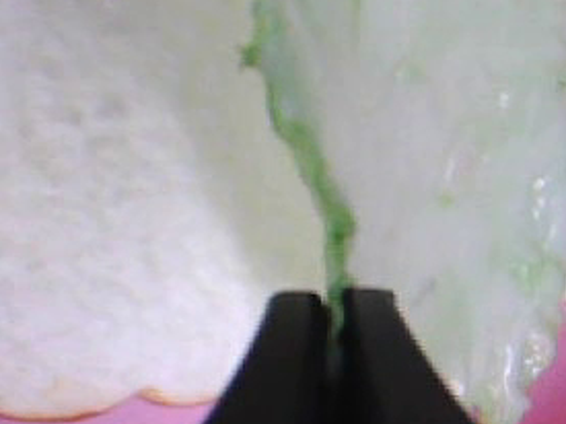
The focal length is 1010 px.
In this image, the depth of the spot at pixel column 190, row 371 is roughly 18 cm.
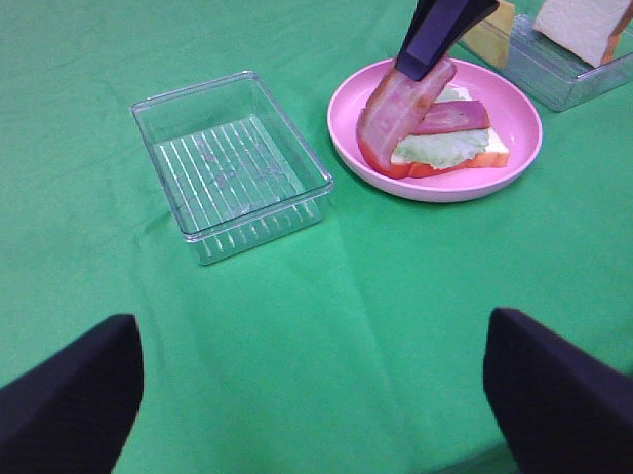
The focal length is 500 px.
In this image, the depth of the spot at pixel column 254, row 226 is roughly 42 cm.
